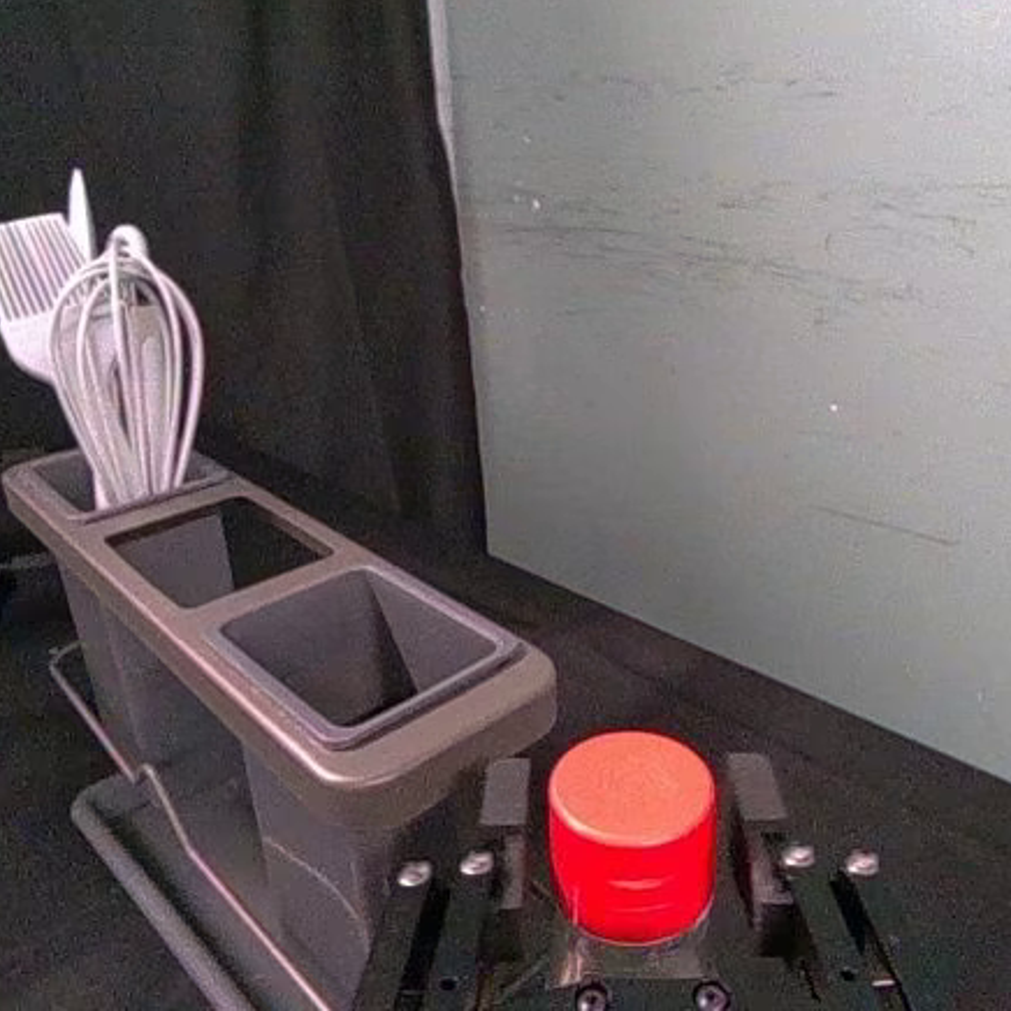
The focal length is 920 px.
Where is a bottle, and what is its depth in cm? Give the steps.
Position in the image: (631, 796)
Opposite edges: (553, 859), (715, 859)
Size in the image = 715 - 553 = 162 px
Real size ~ 2.5 cm
Distance = focal length * real size / size in the image = 920 * 2.5 / 162 = 14.2 cm
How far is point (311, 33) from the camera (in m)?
0.840
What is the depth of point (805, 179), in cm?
68.5
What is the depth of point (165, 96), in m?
0.806
